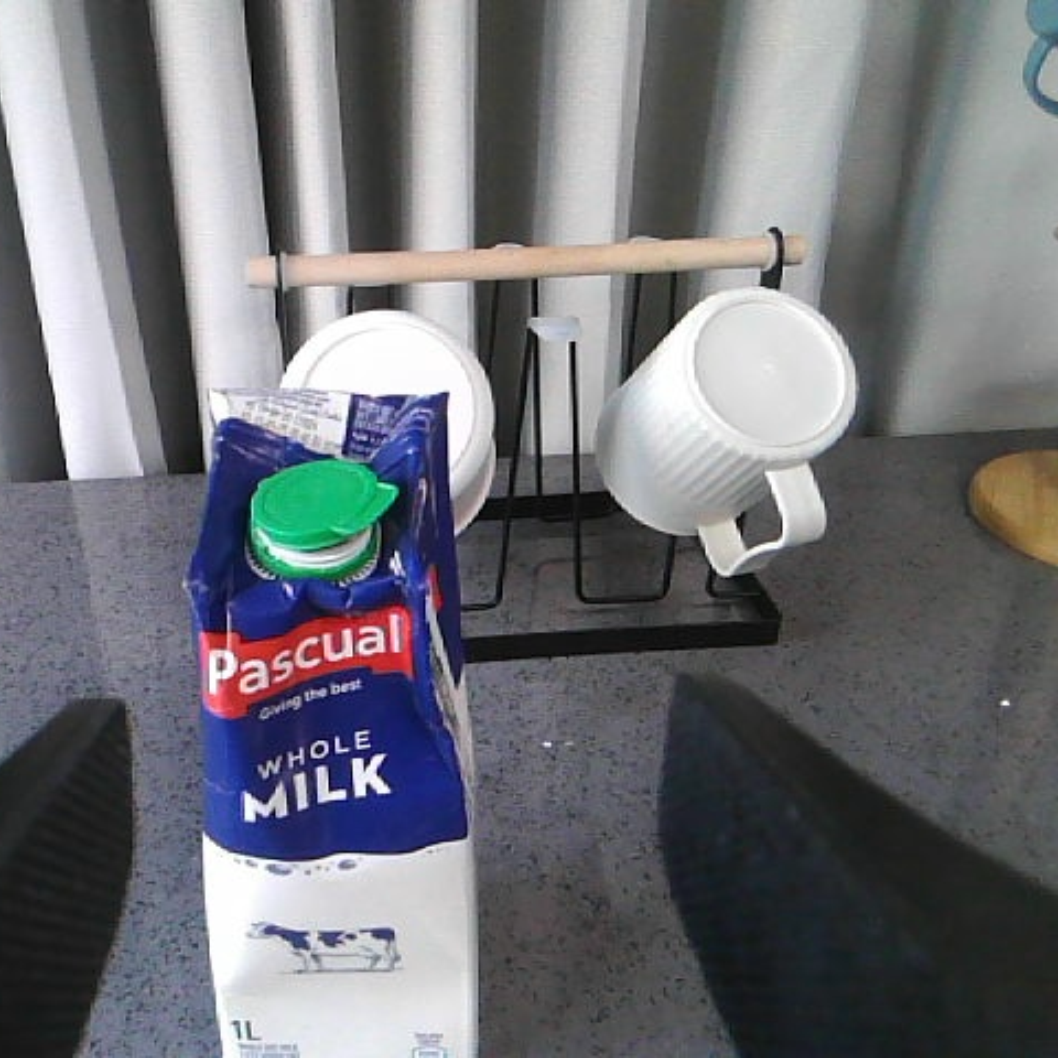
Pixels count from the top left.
Operator: closest to cam between the cup at <746, 391> and the green cap?
Robot: the green cap
Operator: I'd like to know the width of the cup at <746, 391>. Answer in cm. A rough figure will do.
Robot: 11cm
